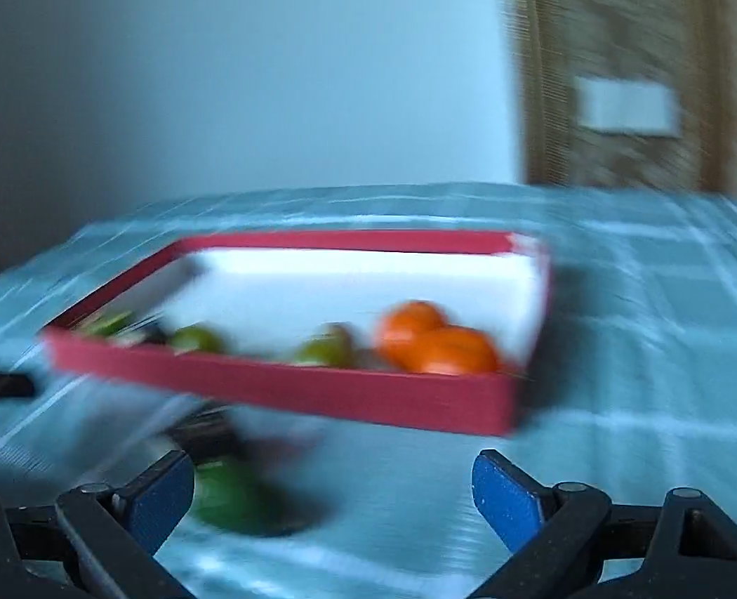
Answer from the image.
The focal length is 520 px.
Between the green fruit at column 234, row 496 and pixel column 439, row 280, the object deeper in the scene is pixel column 439, row 280.
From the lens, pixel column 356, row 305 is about 36.9 cm away.
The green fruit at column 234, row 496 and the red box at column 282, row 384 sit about 8.1 cm from each other.
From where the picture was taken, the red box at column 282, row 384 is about 25.8 cm away.
